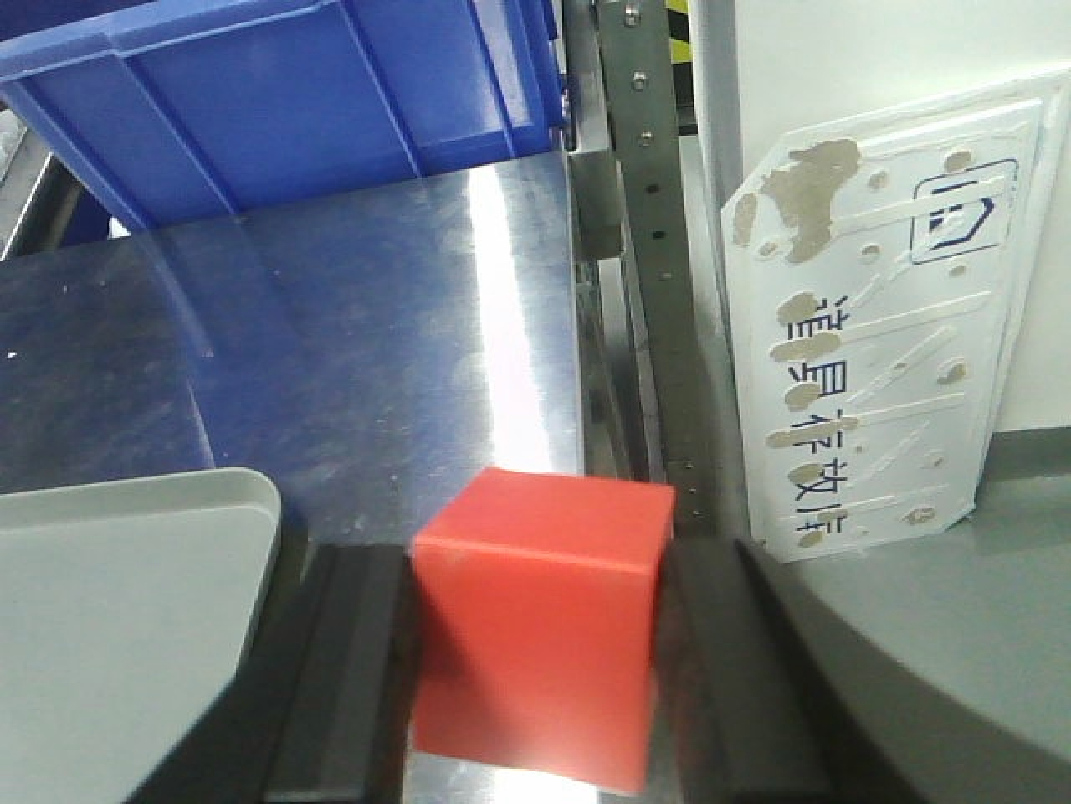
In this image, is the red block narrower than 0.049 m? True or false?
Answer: true
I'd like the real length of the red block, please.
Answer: It's about 0.043 m long.
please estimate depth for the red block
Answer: Roughly 0.108 m.
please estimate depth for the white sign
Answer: I'd estimate 0.835 m.
